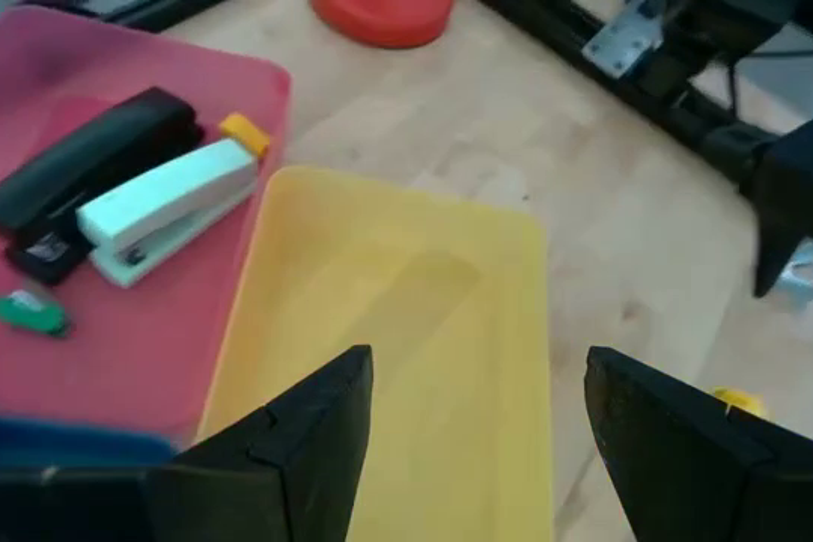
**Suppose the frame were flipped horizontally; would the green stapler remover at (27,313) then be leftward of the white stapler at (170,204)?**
No

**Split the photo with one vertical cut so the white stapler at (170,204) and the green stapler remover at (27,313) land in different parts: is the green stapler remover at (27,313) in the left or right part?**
Left

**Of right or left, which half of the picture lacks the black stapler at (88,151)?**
Right

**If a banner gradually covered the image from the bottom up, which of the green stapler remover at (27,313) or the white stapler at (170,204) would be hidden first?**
The green stapler remover

